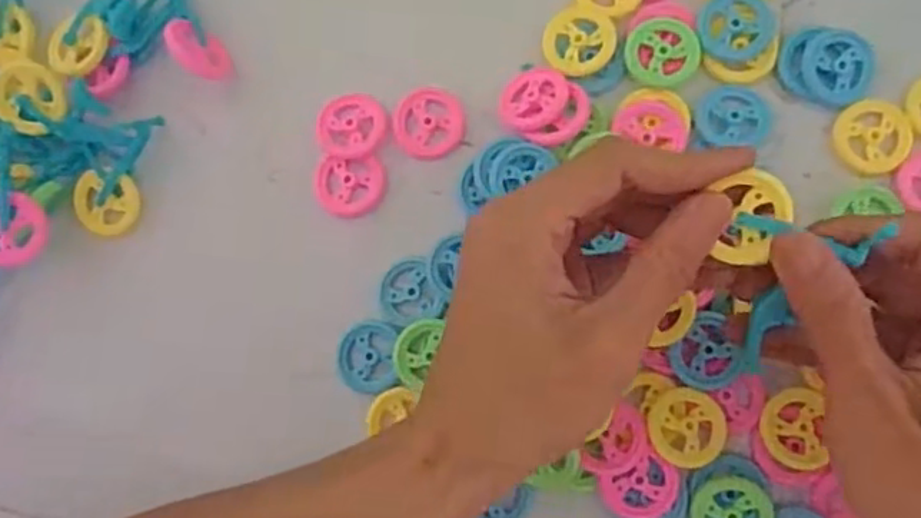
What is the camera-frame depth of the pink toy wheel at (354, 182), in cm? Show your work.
Edges: (313, 184), (387, 184)
Physical size parallel to the image plane ≈ 3.1 cm
Size in pixels = 387 - 313 = 74 px
Focal length ≈ 820 px
Distance = focal length × physical size / size in pixels = 820 × 3.1 / 74 = 34.4 cm
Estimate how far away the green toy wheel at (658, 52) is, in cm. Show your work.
Edges: (623, 52), (702, 52)
Physical size parallel to the image plane ≈ 3.2 cm
Size in pixels = 702 - 623 = 79 px
Distance = focal length × physical size / size in pixels = 820 × 3.2 / 79 = 33.2 cm
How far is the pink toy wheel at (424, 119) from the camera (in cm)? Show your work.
Edges: (392, 123), (465, 123)
Physical size parallel to the image plane ≈ 3.1 cm
Size in pixels = 465 - 392 = 73 px
Distance = focal length × physical size / size in pixels = 820 × 3.1 / 73 = 34.8 cm
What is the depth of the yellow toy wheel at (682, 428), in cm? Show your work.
Edges: (687, 387), (687, 469)
Physical size parallel to the image plane ≈ 3.1 cm
Size in pixels = 469 - 387 = 82 px
Distance = focal length × physical size / size in pixels = 820 × 3.1 / 82 = 31.0 cm
